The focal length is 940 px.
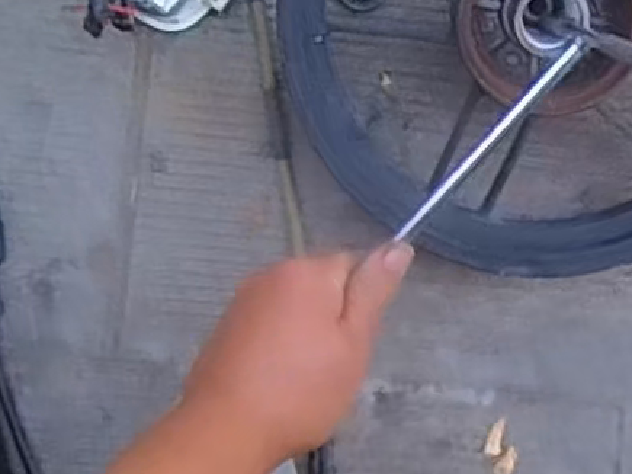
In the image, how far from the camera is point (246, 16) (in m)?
0.53

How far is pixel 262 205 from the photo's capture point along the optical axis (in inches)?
21.20

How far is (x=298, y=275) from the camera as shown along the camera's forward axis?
0.44m

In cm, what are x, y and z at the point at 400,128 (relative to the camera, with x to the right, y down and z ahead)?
(5.0, -6.3, 53.8)

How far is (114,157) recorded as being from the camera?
538mm

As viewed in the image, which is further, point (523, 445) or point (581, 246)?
point (523, 445)

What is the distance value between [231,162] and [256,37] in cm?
7.2

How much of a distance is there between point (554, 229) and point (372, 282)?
12.5 centimetres

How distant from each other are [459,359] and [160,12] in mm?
259

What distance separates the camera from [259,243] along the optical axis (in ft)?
1.77

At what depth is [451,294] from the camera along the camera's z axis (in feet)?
1.79

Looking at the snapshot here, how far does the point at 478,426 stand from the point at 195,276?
18.4 cm

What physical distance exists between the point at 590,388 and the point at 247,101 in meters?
0.26

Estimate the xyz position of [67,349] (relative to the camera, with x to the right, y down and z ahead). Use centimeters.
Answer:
(-13.6, 6.1, 54.5)

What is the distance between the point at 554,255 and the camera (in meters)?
0.50

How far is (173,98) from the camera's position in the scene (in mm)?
536

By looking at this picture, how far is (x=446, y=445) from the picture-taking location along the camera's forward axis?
21.65 inches

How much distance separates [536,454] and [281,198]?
209mm

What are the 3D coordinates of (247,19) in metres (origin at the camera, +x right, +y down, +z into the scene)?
(-0.038, -0.124, 0.532)
